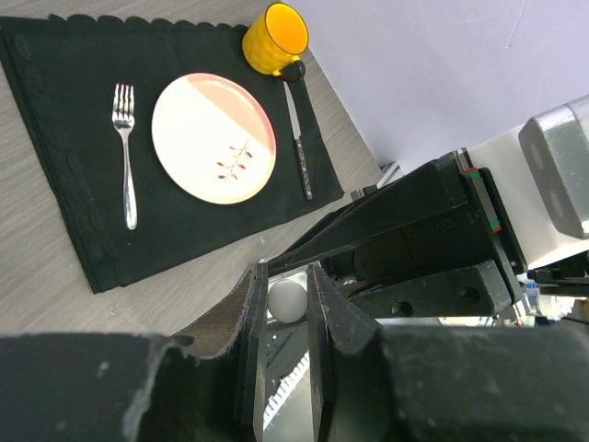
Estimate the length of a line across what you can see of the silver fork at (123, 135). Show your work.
Actual size ≈ 19.7 cm
Endpoints: (122, 85), (126, 225)
Size in the image = √((126 - 122)² + (225 - 85)²) = 140 px
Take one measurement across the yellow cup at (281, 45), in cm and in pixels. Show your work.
Actual size ≈ 9.2 cm
Endpoints: (254, 22), (298, 60)
Size in the image = √((298 - 254)² + (60 - 22)²) = 58 px
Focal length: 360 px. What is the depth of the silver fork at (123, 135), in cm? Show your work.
Distance = focal length · actual size / size in the image = 360 · 19.7 / 140 = 50.7 cm
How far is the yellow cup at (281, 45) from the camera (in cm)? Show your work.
Distance = focal length · actual size / size in the image = 360 · 9.2 / 58 = 57.1 cm
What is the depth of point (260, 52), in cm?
59.8
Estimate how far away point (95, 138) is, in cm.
47.2
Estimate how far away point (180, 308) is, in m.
0.519
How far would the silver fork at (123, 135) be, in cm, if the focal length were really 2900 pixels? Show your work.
Distance = focal length · actual size / size in the image = 2900 · 19.7 / 140 = 408.1 cm
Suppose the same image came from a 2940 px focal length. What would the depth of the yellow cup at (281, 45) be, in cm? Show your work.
Distance = focal length · actual size / size in the image = 2940 · 9.2 / 58 = 466.3 cm
